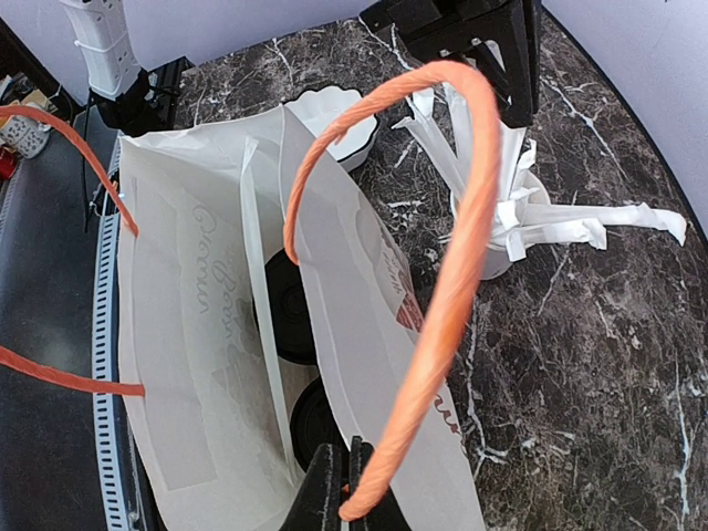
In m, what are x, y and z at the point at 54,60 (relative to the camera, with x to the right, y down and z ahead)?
(-0.586, -0.417, 0.533)

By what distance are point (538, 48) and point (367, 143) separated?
0.265 meters

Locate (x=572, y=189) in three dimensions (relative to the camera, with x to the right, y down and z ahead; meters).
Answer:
(0.281, -0.094, 0.401)

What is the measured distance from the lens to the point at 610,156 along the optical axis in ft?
1.337

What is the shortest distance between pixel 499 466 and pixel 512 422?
4.6cm

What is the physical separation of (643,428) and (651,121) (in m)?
0.432

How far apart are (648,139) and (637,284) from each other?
23.9 cm

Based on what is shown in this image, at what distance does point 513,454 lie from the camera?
31.3 centimetres

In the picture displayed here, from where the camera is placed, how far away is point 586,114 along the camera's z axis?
438mm

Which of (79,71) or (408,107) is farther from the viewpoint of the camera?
(79,71)

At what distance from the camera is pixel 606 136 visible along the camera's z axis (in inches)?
16.51

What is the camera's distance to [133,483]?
355mm

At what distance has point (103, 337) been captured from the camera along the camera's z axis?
0.433m

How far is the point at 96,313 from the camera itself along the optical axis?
1.474ft

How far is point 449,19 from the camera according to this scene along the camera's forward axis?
0.149 m

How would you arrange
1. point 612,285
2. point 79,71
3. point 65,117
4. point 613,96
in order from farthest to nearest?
point 65,117 → point 79,71 → point 613,96 → point 612,285

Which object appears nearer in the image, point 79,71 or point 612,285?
point 612,285
